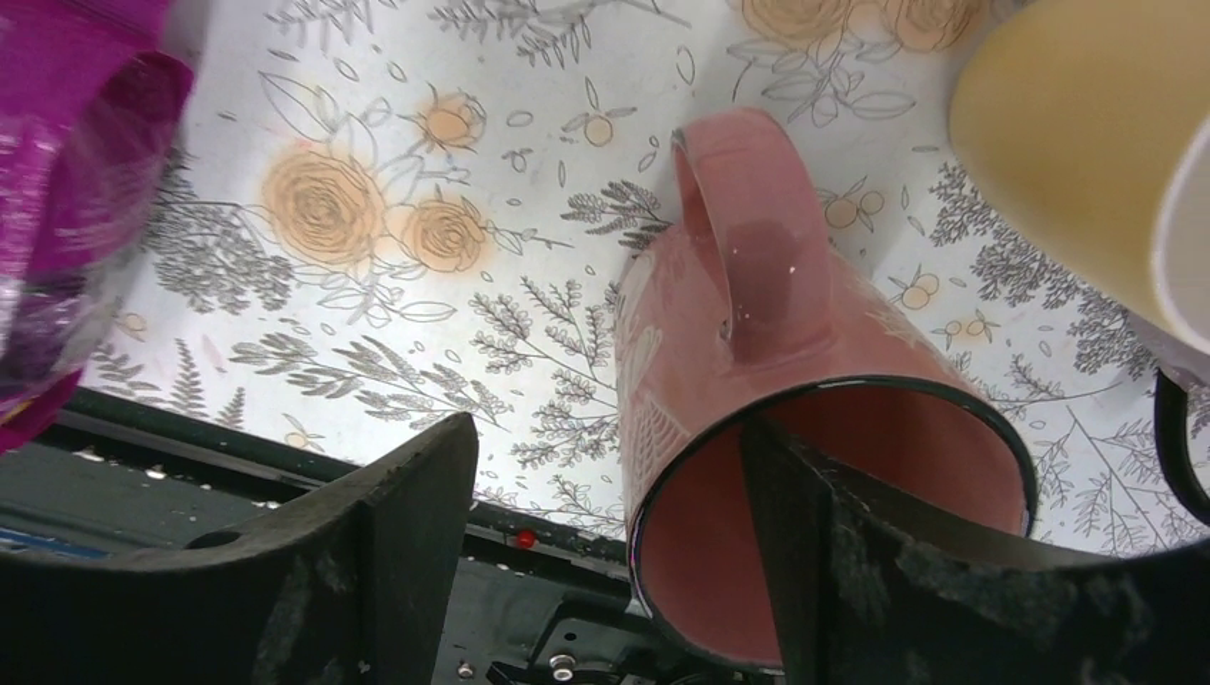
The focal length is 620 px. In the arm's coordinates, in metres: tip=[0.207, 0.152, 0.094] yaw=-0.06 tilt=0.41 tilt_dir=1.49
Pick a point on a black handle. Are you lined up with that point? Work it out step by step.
Black handle: at (1170, 396)
Spot straight below the gripper: (607, 290)
Gap right in the picture ≈ 0.213 m
Gap up in the picture ≈ -0.038 m
Picture right, in the arm's axes = (cos(yaw), sin(yaw)) = (cos(-0.06), sin(-0.06)) = (0.998, -0.060)
Picture up, in the arm's axes = (-sin(yaw), cos(yaw)) = (0.060, 0.998)
Move = gap right * picture right + gap up * picture up = 0.213 * (0.998, -0.060) + (-0.038) * (0.060, 0.998) = (0.210, -0.051) m
Goal = tip + move = (0.207, 0.152) + (0.210, -0.051) = (0.417, 0.101) m
Length of the move = sqrt(0.210^2 + (-0.051)^2) = 0.216 m
Lined up (within 0.02 m)? 0.216 >= 0.02, so no
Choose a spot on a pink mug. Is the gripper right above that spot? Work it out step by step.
Pink mug: at (758, 328)
Spot straight below the gripper: (607, 290)
Gap right in the picture ≈ 0.024 m
Gap up in the picture ≈ 0.044 m, after correcting for the viewing angle (in raw pixels, the point is below the landing spot)
Picture right, in the arm's axes = (cos(yaw), sin(yaw)) = (cos(-0.06), sin(-0.06)) = (0.998, -0.060)
Picture up, in the arm's axes = (-sin(yaw), cos(yaw)) = (0.060, 0.998)
Move = gap right * picture right + gap up * picture up = 0.024 * (0.998, -0.060) + 0.044 * (0.060, 0.998) = (0.027, 0.042) m
Goal = tip + move = (0.207, 0.152) + (0.027, 0.042) = (0.234, 0.194) m
Length of the move = sqrt(0.027^2 + 0.042^2) = 0.050 m
Lined up (within 0.02 m)? 0.050 >= 0.02, so no
